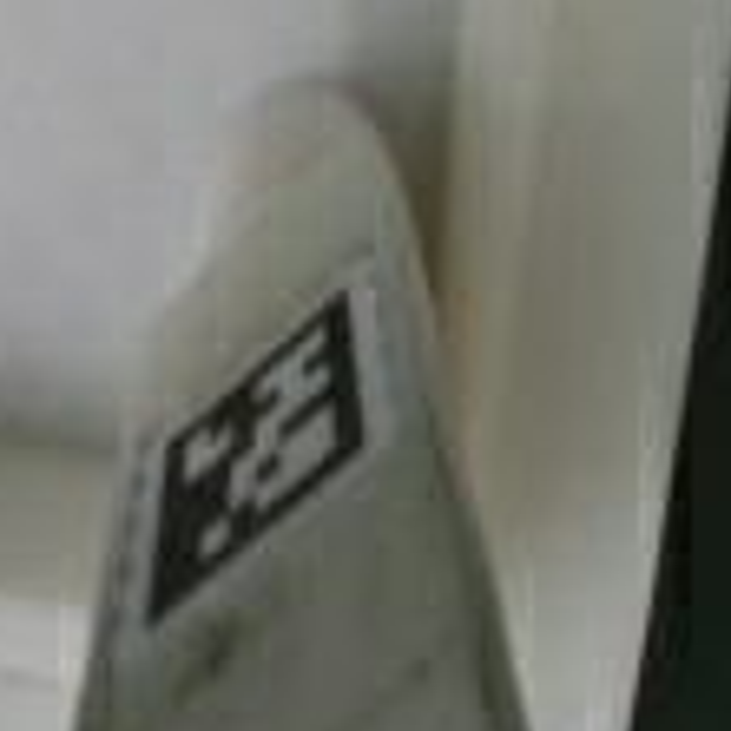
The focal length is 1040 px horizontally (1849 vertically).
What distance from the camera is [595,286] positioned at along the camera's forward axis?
129 millimetres

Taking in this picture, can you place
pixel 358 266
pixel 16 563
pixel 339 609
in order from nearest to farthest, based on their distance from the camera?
pixel 339 609 → pixel 358 266 → pixel 16 563

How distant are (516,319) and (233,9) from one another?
0.047 meters

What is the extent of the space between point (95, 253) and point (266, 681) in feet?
0.271

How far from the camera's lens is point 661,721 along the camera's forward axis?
17.8 cm

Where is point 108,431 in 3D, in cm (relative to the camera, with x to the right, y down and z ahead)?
(-3.9, 0.6, 15.6)

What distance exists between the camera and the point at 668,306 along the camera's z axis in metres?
0.130

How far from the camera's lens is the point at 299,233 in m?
0.110

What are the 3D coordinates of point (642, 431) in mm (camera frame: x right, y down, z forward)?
(34, 5, 133)

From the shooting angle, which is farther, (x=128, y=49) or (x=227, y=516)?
(x=128, y=49)

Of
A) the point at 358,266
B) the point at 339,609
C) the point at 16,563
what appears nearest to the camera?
the point at 339,609

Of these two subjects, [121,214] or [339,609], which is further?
[121,214]

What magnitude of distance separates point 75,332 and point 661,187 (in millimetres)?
83

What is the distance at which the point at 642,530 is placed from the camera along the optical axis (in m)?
0.136

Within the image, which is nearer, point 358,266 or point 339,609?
point 339,609

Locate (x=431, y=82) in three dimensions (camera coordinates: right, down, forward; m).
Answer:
(0.009, -0.023, 0.150)

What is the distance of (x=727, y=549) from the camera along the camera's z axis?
0.566ft

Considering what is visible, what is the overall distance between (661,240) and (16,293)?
0.089 m

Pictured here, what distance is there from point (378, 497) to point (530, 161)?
51 millimetres

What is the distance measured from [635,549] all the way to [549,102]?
1.40 inches

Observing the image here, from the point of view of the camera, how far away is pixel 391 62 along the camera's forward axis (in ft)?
0.487

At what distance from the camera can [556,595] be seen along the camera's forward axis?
138mm

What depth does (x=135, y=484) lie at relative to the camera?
10.4cm
